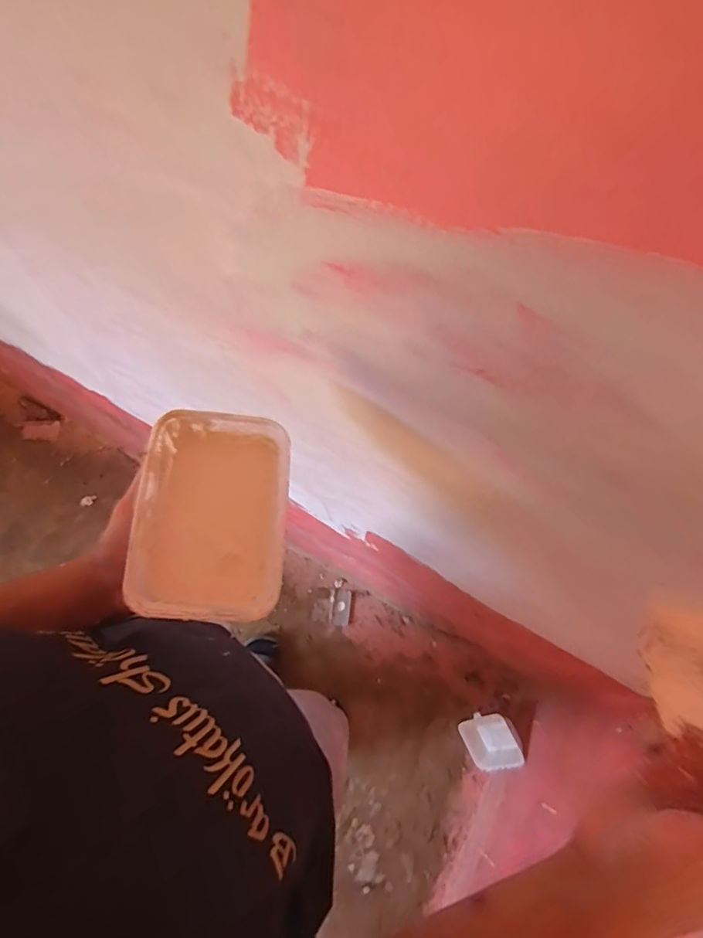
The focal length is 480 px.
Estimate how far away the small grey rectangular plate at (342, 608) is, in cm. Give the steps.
Edges: (344, 588), (340, 628)
Physical span ≈ 12.3 cm
Apparent span = sqrt((344 - 340)^2 + (628 - 588)^2) = 40 px
Depth = focal length * physical span / apparent span = 480 * 12.3 / 40 = 147.6 cm
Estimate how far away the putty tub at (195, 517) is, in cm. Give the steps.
Edges: (206, 411), (206, 622)
Physical span ≈ 18.3 cm
Apparent span = 622 - 411 = 211 px
Depth = focal length * physical span / apparent span = 480 * 18.3 / 211 = 41.6 cm
